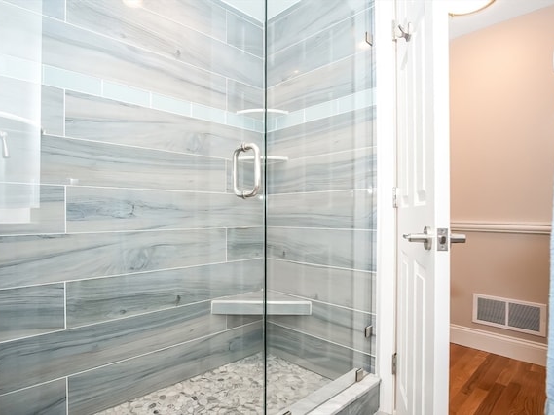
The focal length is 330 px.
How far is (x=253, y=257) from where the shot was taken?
193 cm

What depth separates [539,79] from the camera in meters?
2.09

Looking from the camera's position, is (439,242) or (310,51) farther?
(310,51)

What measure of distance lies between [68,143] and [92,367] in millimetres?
955

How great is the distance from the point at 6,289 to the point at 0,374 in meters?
0.30

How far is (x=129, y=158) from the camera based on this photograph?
1.51 meters

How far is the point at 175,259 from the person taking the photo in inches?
66.1

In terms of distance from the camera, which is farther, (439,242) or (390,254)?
(390,254)

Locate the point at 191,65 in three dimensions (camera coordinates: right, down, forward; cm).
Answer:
(-45, -74, 172)

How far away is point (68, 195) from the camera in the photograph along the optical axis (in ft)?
4.36

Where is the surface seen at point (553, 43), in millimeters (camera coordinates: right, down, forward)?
(1665, -992, 2048)

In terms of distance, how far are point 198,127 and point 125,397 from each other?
4.43 ft

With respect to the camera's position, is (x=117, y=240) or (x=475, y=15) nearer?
(x=117, y=240)

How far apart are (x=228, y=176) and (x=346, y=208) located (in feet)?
2.26

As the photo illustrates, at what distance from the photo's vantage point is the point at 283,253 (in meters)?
1.71

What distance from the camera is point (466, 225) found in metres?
2.39

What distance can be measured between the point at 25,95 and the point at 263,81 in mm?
1197

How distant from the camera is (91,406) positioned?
138 centimetres

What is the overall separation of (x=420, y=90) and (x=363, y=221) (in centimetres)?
62

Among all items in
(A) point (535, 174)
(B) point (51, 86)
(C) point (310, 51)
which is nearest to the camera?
(B) point (51, 86)

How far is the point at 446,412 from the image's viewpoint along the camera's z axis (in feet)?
3.14

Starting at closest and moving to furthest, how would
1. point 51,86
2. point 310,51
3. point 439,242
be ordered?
point 439,242 → point 51,86 → point 310,51

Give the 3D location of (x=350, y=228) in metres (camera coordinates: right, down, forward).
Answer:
(0.35, 0.10, 1.59)
